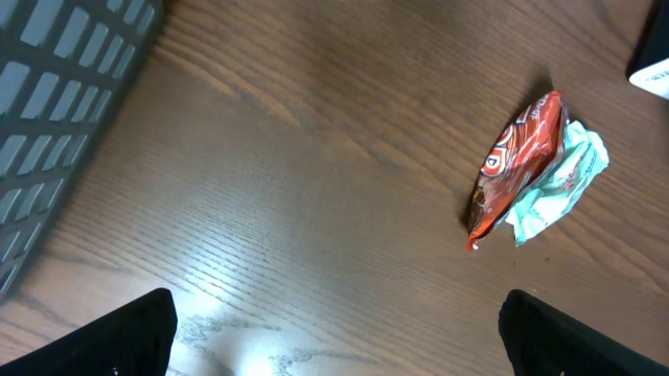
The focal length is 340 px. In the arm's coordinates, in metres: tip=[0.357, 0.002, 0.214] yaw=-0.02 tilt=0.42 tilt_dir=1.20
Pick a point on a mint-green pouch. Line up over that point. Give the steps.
Mint-green pouch: at (547, 200)
Spot straight below the gripper: (299, 209)
Gap right in the picture: about 0.218 m
Gap up in the picture: about 0.013 m
Picture right, in the arm's axes = (cos(yaw), sin(yaw)) = (cos(-0.02), sin(-0.02)) = (1.000, -0.020)
Picture up, in the arm's axes = (-sin(yaw), cos(yaw)) = (0.020, 1.000)
Move = gap right * picture right + gap up * picture up = 0.218 * (1.000, -0.020) + 0.013 * (0.020, 1.000) = (0.218, 0.009) m
Target = tip + move = (0.357, 0.002) + (0.218, 0.009) = (0.575, 0.011) m
Distance to move = sqrt(0.218^2 + 0.009^2) = 0.218 m
Lined up already (within 0.02 m)? 0.218 >= 0.02, so no
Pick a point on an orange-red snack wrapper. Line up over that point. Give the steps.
Orange-red snack wrapper: at (526, 155)
Spot straight below the gripper: (299, 209)
Gap right in the picture: about 0.206 m
Gap up in the picture: about 0.053 m
Picture right, in the arm's axes = (cos(yaw), sin(yaw)) = (cos(-0.02), sin(-0.02)) = (1.000, -0.020)
Picture up, in the arm's axes = (-sin(yaw), cos(yaw)) = (0.020, 1.000)
Move = gap right * picture right + gap up * picture up = 0.206 * (1.000, -0.020) + 0.053 * (0.020, 1.000) = (0.207, 0.049) m
Target = tip + move = (0.357, 0.002) + (0.207, 0.049) = (0.564, 0.051) m
Distance to move = sqrt(0.207^2 + 0.049^2) = 0.213 m
Lined up already (within 0.02 m)? 0.213 >= 0.02, so no
